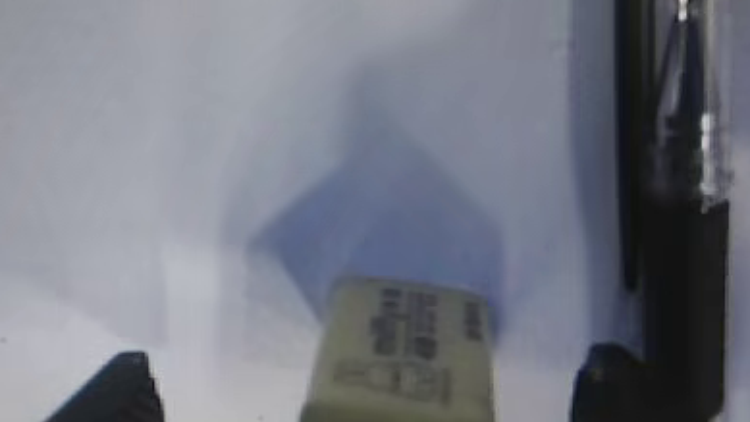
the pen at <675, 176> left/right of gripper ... Right
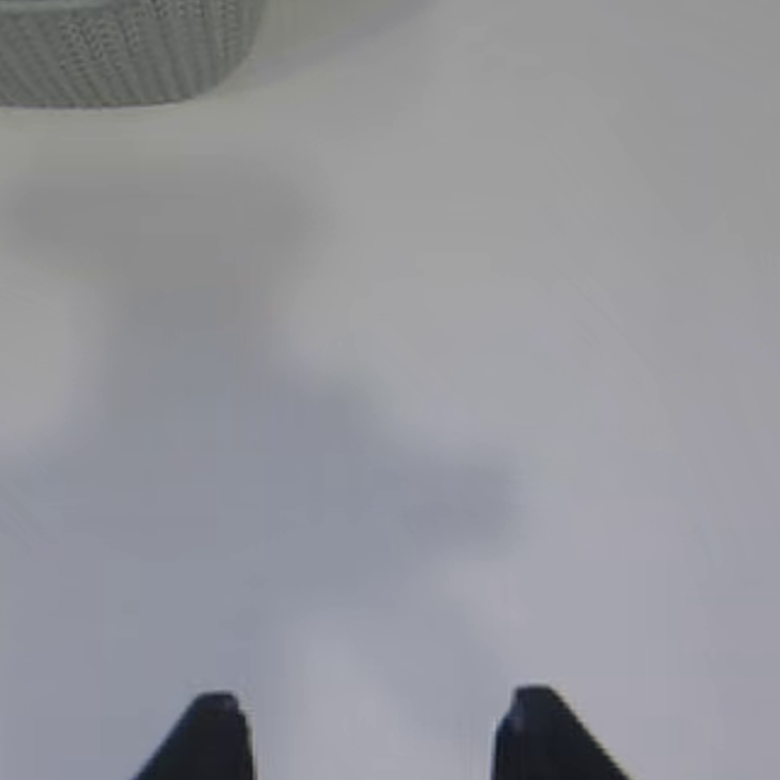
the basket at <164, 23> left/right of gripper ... Left
